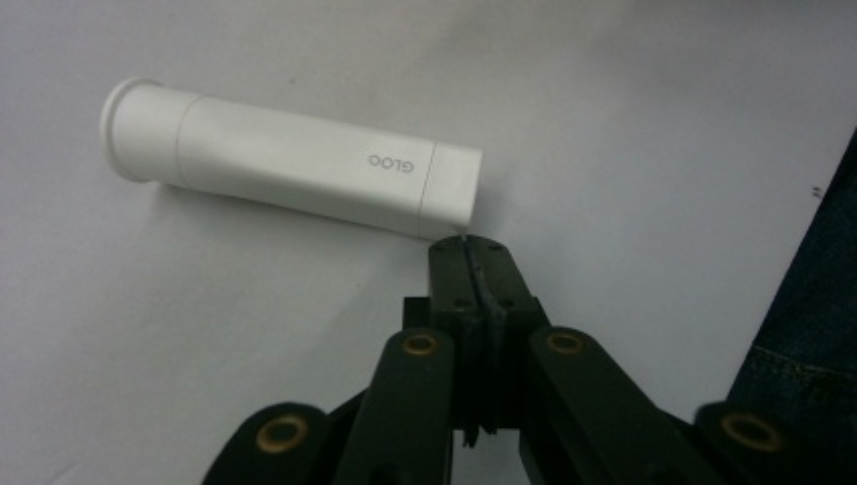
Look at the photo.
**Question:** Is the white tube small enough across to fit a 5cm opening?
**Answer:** Yes

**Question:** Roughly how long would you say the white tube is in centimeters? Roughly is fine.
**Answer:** I'd guess 9cm.

